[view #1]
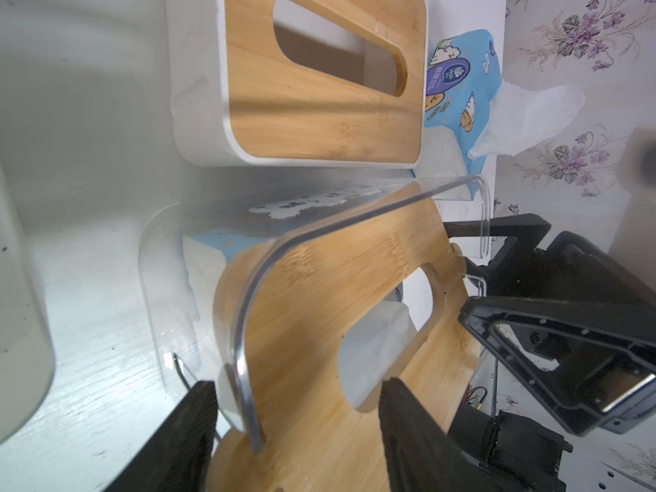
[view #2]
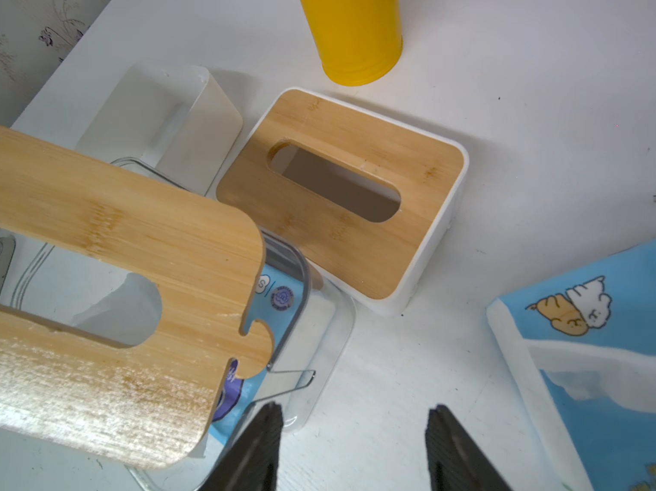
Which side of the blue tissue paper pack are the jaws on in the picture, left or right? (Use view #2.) left
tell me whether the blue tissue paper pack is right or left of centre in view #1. right
